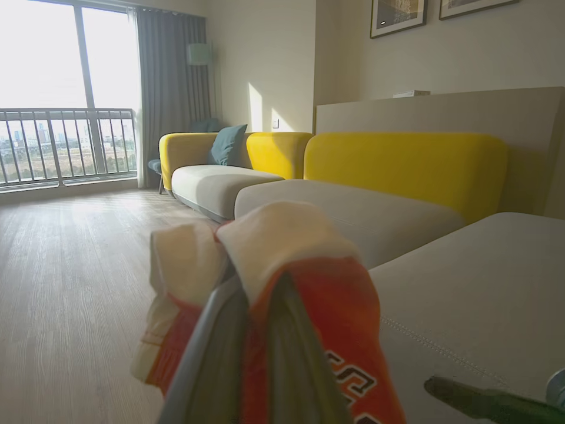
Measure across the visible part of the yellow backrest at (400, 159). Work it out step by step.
Physical size ≈ 110.8 cm
Edges: (312, 138), (502, 185)
Size in pixels = sqrt((502 - 312)^2 + (185 - 138)^2) = 196 px
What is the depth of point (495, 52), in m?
1.548
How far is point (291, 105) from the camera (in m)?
2.545
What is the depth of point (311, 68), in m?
2.308
